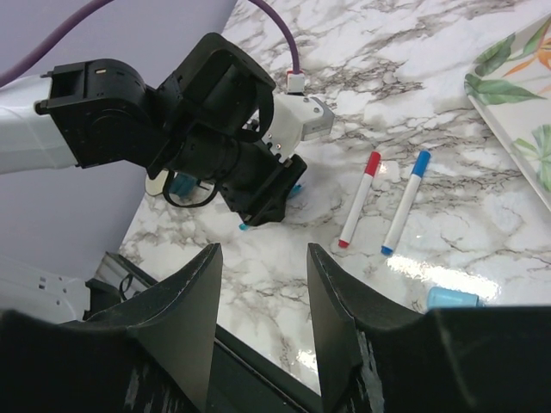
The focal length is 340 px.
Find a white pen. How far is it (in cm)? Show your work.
Location: (399, 223)
Opposite edges: (385, 255), (427, 151)
Size in pixels = sqrt((427 - 385)^2 + (255 - 151)^2) = 112 px
Real size: about 12.4 cm
Depth = focal length * real size / size in pixels = 340 * 12.4 / 112 = 37.6 cm
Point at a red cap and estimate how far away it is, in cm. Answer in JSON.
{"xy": [374, 161], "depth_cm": 40.9}
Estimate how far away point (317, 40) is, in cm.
57.7
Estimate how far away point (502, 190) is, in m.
0.318
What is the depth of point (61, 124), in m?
0.248
